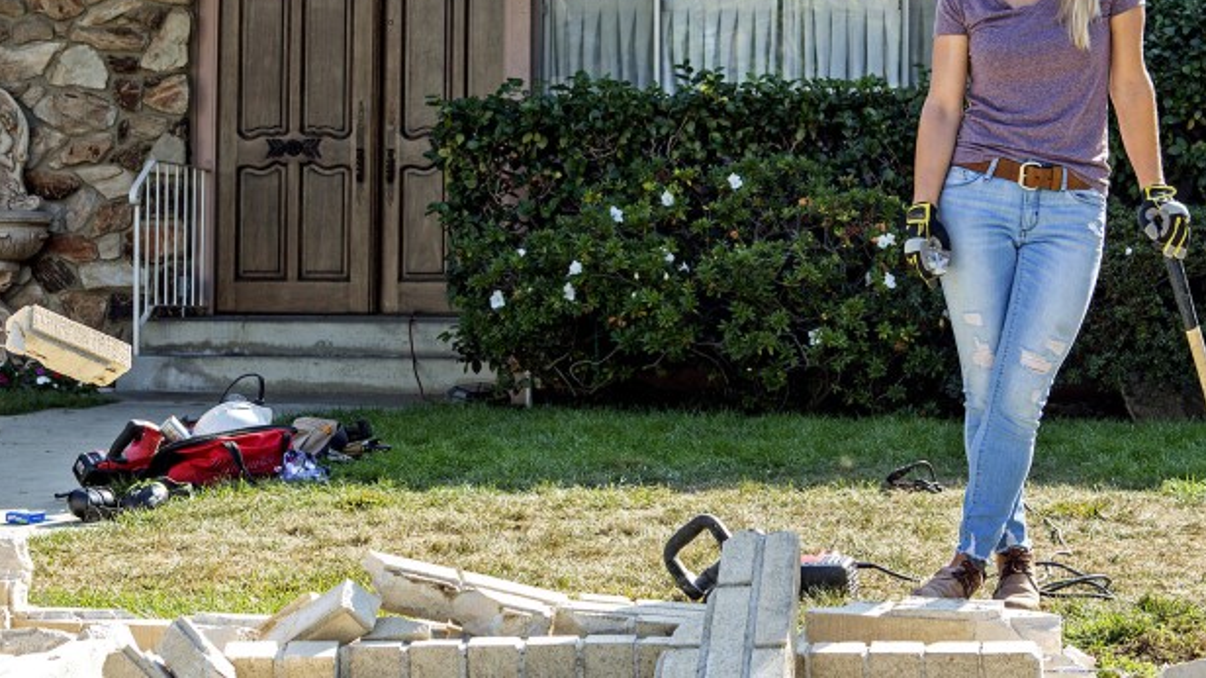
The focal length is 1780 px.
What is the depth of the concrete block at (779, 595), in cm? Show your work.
Opposite edges: (777, 531), (775, 647)
Physical size ~ 21.8 cm
Size in pixels = sqrt((777 - 775)**2 + (647 - 531)**2) = 116 px
Depth = focal length * physical size / size in pixels = 1780 * 21.8 / 116 = 334.5 cm
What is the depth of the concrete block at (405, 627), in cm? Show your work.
Opposite edges: (373, 628), (449, 631)
Physical size ~ 14.9 cm
Size in pixels = sqrt((449 - 373)**2 + (631 - 628)**2) = 76 px
Depth = focal length * physical size / size in pixels = 1780 * 14.9 / 76 = 349.0 cm
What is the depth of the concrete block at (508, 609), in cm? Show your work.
Opposite edges: (450, 608), (551, 623)
Physical size ~ 20.2 cm
Size in pixels = sqrt((551 - 450)**2 + (623 - 608)**2) = 102 px
Depth = focal length * physical size / size in pixels = 1780 * 20.2 / 102 = 352.5 cm
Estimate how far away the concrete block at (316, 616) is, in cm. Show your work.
Opposite edges: (281, 644), (376, 596)
Physical size ~ 20.3 cm
Size in pixels = sqrt((376 - 281)**2 + (644 - 596)**2) = 106 px
Depth = focal length * physical size / size in pixels = 1780 * 20.3 / 106 = 340.9 cm
